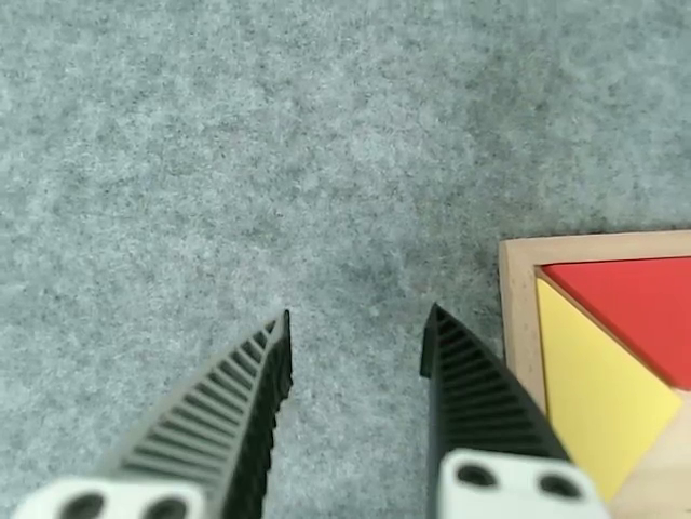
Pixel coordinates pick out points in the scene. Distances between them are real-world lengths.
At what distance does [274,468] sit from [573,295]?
0.409 feet

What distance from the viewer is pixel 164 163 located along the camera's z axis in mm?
183

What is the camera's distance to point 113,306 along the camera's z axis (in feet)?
0.587

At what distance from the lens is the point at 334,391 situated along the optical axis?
180 mm

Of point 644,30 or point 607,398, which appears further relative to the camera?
point 644,30

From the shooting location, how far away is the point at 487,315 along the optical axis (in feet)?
0.604

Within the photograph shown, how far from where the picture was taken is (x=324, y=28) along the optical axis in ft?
0.621

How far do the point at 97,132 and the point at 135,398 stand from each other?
99 mm

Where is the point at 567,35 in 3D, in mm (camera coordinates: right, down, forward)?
(89, -90, 194)

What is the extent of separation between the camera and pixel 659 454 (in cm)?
18.2

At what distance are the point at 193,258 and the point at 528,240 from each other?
4.88 inches

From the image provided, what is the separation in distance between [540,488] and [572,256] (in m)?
0.124

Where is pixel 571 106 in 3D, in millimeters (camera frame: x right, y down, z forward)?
(89, -61, 192)

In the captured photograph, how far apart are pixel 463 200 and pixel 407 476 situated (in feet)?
0.344

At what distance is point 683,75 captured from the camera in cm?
19.5

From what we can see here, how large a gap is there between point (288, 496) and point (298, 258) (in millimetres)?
86

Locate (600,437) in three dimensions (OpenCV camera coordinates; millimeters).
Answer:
(91, 62, 173)

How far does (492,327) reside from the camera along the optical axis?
18.4cm

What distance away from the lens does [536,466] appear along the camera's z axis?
0.077 m
